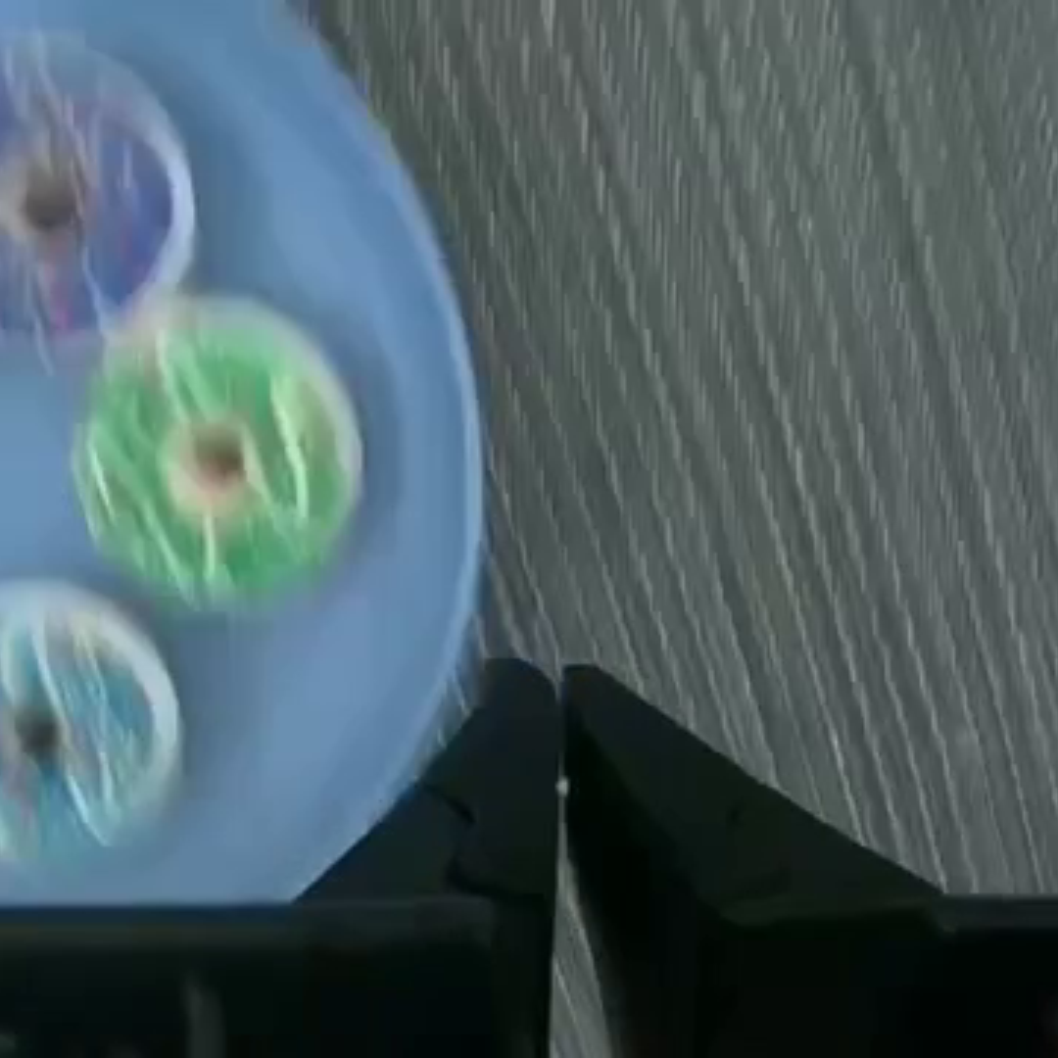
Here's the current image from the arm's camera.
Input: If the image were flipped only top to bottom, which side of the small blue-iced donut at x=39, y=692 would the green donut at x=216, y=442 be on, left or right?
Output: right
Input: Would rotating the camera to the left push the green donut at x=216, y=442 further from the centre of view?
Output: no
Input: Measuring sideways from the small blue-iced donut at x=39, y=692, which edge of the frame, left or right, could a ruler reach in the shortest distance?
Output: left
